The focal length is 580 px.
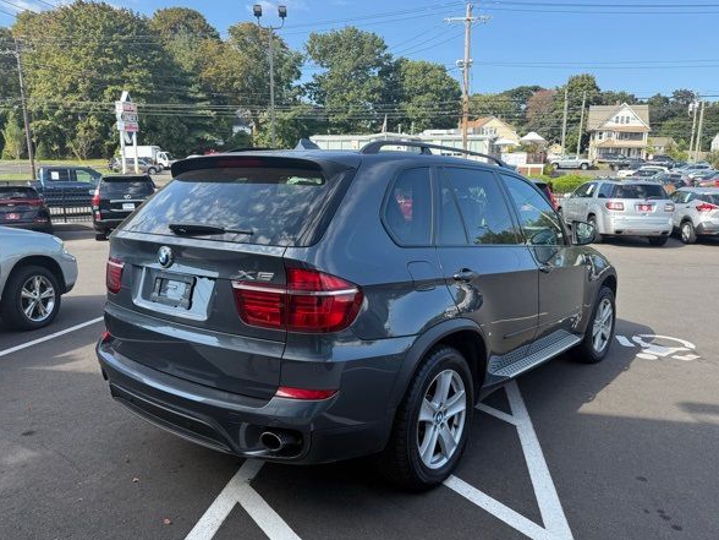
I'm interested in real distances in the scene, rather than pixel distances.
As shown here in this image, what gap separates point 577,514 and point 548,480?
0.35 m

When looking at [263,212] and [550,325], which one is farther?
[550,325]

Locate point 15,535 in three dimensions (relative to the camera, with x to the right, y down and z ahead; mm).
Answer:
(-1643, 1267, 2761)

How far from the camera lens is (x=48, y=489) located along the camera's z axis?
318cm

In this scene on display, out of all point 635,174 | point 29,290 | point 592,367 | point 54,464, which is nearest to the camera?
point 54,464

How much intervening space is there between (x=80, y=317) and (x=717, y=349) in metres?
7.35

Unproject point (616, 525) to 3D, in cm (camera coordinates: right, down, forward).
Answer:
(131, 130, 290)

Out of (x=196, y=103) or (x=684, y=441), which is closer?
(x=684, y=441)

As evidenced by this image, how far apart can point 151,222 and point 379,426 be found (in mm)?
1722

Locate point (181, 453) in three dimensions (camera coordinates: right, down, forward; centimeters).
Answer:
(-111, 115, 360)

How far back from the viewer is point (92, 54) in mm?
61961

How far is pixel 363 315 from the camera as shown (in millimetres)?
2694

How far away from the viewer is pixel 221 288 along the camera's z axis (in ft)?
9.14

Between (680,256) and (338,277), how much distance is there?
1347 cm

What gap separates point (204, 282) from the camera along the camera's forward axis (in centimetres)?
286

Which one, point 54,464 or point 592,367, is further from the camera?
point 592,367

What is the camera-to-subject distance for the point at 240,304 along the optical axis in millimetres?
2718

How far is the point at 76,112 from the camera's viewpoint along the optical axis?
62.6 meters

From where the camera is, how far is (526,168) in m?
52.9

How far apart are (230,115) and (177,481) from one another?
75.7 meters

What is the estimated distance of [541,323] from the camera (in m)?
4.27

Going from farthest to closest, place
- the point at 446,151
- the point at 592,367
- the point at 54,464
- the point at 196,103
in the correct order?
the point at 196,103, the point at 592,367, the point at 446,151, the point at 54,464

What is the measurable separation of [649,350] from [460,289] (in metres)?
3.77
